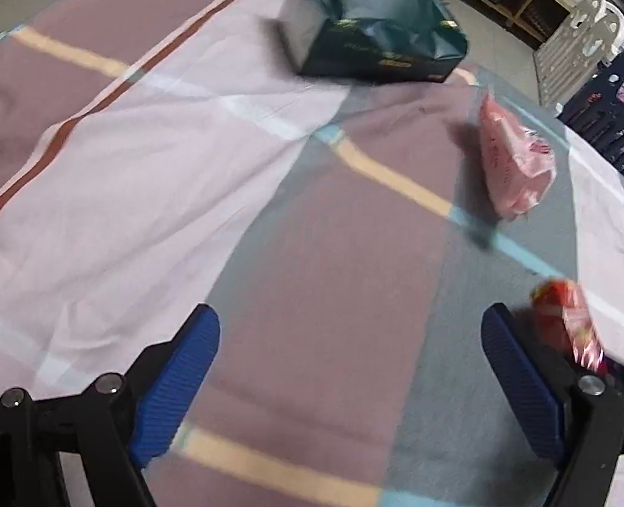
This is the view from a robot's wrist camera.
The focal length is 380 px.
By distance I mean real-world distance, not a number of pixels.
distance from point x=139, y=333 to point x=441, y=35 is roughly 32.0cm
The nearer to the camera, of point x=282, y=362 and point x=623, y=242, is point x=282, y=362.
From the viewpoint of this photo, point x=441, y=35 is 27.4cm away.
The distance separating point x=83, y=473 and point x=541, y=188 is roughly 34.9cm.
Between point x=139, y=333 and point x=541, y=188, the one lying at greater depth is point x=541, y=188.
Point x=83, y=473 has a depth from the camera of 13.0cm.
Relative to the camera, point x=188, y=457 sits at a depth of 15.2cm.
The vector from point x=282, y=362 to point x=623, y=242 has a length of 41.9cm.
